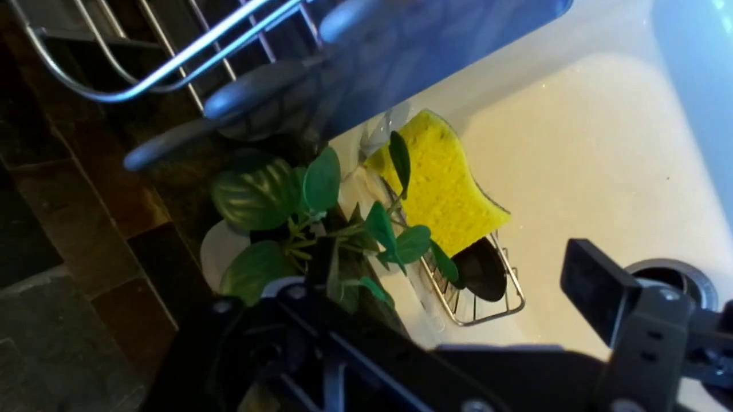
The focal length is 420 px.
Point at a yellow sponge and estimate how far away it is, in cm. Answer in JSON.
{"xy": [436, 186], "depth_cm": 35.0}
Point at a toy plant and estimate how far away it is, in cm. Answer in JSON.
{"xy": [381, 225], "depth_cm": 25.6}
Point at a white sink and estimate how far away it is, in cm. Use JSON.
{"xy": [573, 171], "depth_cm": 47.6}
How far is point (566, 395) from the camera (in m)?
0.083
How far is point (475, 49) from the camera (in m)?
0.246
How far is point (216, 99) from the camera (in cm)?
16.8
